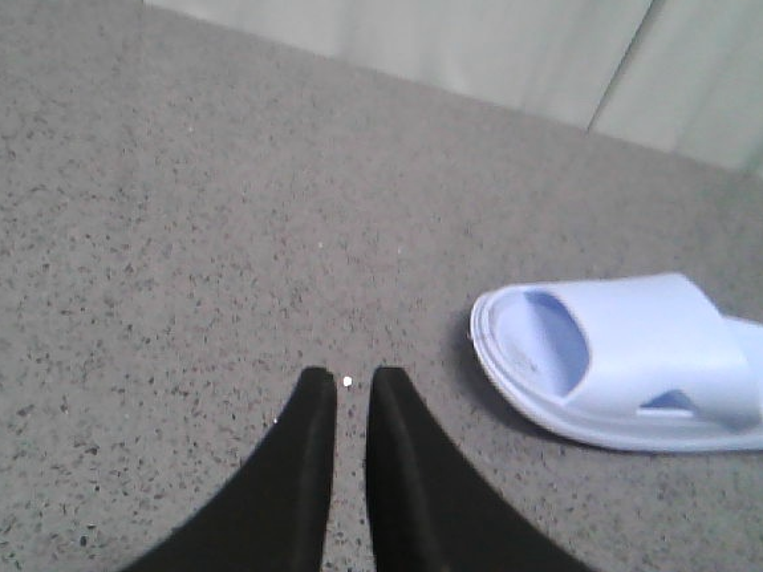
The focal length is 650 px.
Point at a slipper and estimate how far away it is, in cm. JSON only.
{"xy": [619, 364], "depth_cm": 30.1}
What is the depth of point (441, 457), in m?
0.08
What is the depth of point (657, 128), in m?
0.65
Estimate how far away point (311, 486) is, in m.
0.08
